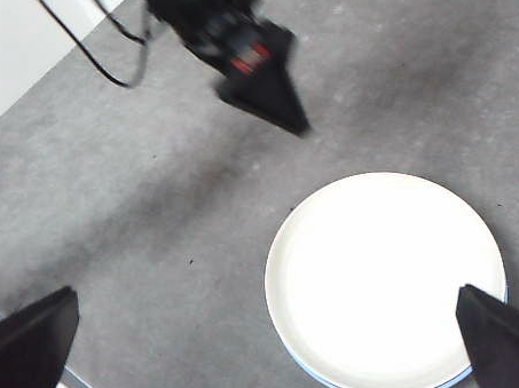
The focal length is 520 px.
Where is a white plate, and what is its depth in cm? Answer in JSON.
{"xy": [370, 260], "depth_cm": 48.3}
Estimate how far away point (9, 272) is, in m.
0.618
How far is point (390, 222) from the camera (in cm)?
49.7
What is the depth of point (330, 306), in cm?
46.8
